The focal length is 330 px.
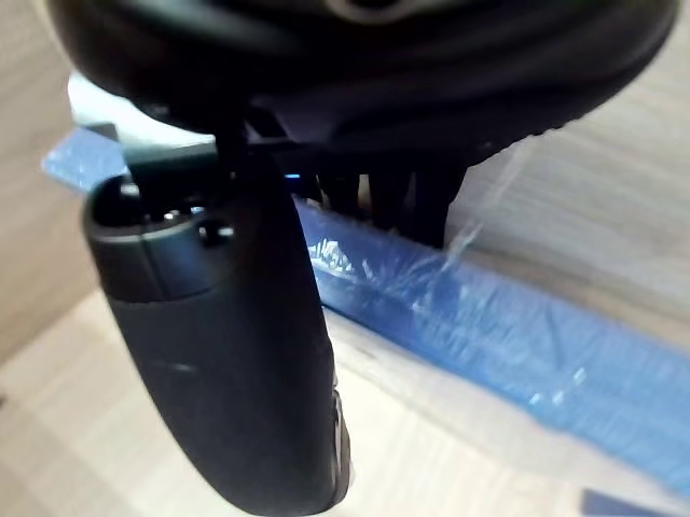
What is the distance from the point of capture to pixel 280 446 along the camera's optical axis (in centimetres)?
6.1

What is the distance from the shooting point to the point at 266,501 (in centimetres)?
6.6

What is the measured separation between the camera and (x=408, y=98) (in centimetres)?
4.2

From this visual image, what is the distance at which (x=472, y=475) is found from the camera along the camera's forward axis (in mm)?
266

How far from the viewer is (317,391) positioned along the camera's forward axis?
0.063 metres

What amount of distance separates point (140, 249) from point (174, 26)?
0.086 ft

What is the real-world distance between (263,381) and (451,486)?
0.911 ft

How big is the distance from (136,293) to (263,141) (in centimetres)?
2.9

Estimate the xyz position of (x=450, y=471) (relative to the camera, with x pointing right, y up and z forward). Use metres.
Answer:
(0.081, -0.171, 0.267)

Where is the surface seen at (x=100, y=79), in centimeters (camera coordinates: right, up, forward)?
(-3.1, 2.3, 4.0)

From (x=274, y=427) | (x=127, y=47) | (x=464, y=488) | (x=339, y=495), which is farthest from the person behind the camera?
(x=464, y=488)

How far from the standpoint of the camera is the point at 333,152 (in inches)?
2.16

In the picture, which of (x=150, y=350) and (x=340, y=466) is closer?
(x=150, y=350)

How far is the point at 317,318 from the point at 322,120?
35mm

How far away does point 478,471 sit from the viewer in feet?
0.877

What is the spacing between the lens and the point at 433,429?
28.1 centimetres

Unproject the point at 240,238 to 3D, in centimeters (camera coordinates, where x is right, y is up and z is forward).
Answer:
(-1.6, 0.3, 4.6)

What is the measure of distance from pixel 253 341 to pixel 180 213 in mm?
23

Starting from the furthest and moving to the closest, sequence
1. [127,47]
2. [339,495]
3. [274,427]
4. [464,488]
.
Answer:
[464,488] > [339,495] > [274,427] > [127,47]

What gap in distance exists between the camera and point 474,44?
0.117 feet

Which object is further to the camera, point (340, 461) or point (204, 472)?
point (340, 461)

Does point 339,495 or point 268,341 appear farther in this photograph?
point 339,495

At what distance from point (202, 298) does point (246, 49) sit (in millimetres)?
33
